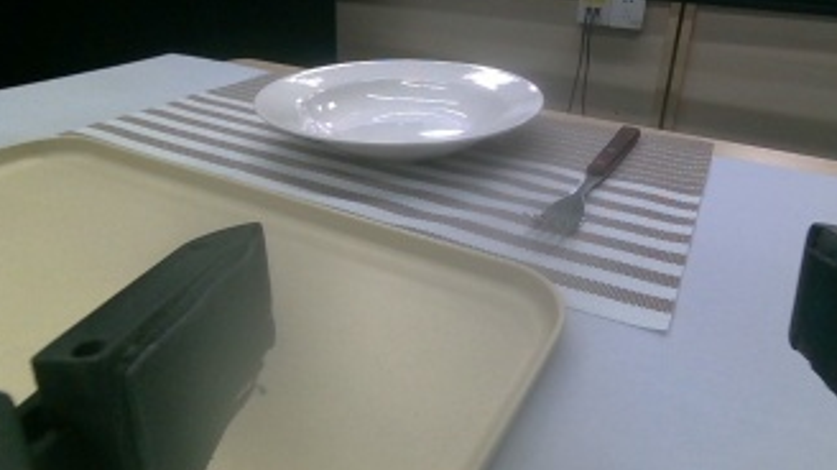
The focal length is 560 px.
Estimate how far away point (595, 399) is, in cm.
20.0
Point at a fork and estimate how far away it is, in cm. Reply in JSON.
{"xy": [560, 220], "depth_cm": 31.8}
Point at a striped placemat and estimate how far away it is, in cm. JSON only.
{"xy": [465, 200], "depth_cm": 33.7}
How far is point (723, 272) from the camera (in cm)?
27.6
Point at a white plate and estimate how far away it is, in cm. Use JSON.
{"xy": [396, 111], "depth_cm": 46.2}
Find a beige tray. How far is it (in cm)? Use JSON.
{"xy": [419, 323], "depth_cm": 22.9}
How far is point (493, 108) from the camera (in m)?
0.434
